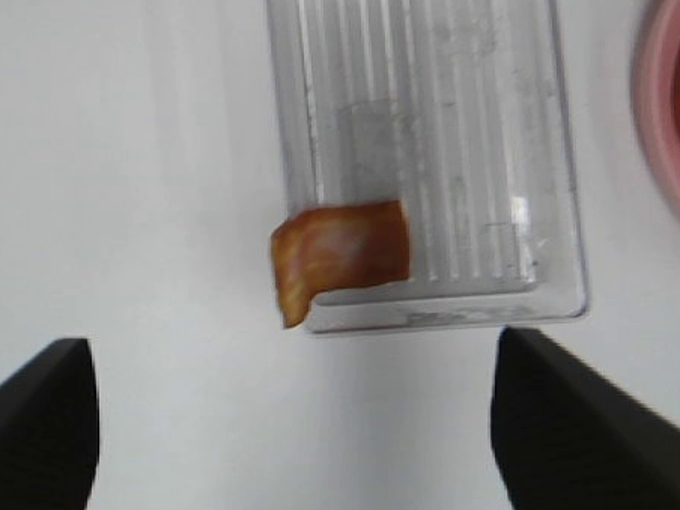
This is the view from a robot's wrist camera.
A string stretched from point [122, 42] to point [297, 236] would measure 14.3 centimeters.
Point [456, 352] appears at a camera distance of 39.6 centimeters.
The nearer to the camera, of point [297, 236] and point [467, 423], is point [297, 236].
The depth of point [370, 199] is 38.7 centimeters.
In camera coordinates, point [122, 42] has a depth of 37.2 centimeters.
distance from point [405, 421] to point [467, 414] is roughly 3.2 centimeters
